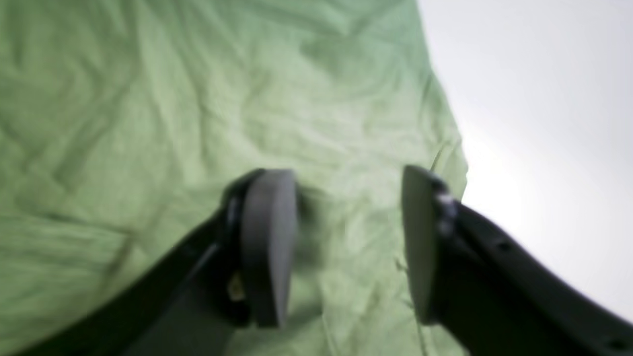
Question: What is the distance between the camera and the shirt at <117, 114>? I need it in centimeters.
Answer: 19 cm.

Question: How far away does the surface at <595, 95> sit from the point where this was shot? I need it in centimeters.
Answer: 33 cm.

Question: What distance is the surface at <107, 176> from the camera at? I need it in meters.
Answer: 0.18 m.

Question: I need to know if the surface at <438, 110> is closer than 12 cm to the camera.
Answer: Nope.

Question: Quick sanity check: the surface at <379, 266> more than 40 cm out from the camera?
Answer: Nope.

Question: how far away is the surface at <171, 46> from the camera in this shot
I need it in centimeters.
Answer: 22 cm.

